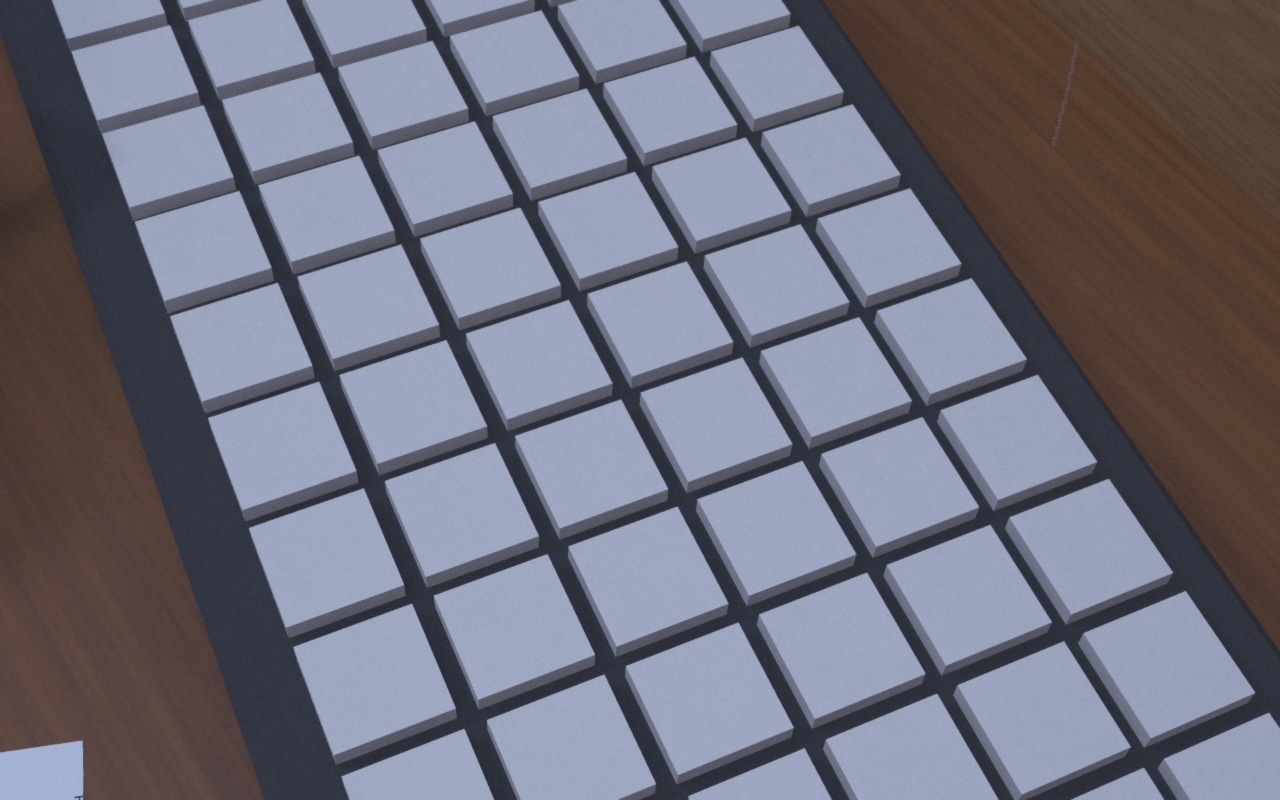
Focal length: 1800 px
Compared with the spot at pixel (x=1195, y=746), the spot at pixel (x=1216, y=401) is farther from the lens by 5.1 centimeters.
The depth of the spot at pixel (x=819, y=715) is 22.7 centimeters.
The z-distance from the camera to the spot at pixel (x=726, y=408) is 25.2 centimeters.
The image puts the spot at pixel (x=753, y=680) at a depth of 22.9 centimeters.
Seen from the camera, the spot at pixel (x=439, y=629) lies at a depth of 23.5 centimeters.
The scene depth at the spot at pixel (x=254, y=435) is 24.7 centimeters.
